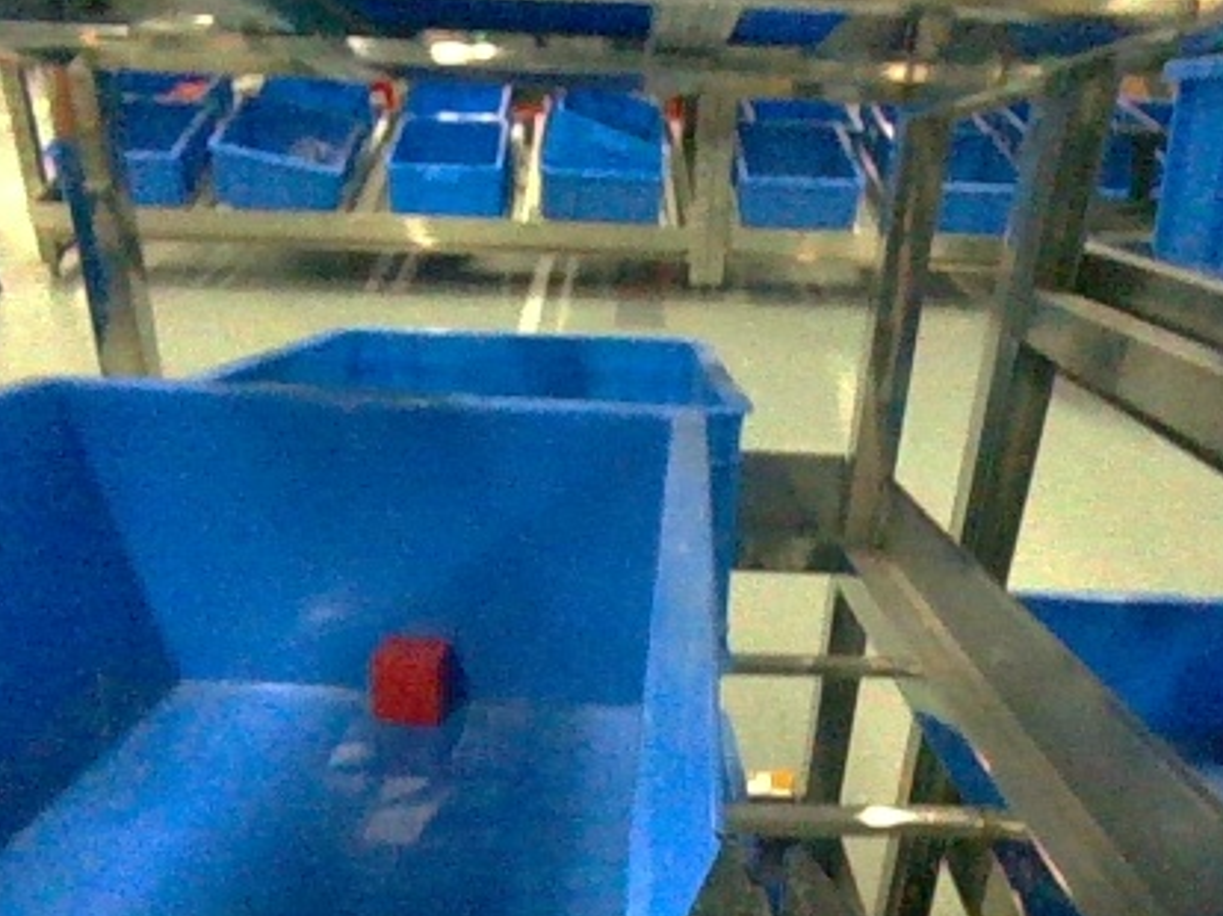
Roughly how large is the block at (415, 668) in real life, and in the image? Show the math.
Physical size ≈ 4.9 cm
Edge pixels: (415, 636), (415, 728)
Size in the image = 728 - 636 = 92 px
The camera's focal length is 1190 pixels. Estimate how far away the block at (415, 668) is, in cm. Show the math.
Depth = focal length * physical size / size in the image = 1190 * 4.9 / 92 = 63.4 cm
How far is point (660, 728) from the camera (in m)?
0.262
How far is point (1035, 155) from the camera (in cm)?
89.6
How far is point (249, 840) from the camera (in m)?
0.529
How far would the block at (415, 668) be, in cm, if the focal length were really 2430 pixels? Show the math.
Depth = focal length * physical size / size in the image = 2430 * 4.9 / 92 = 129.4 cm
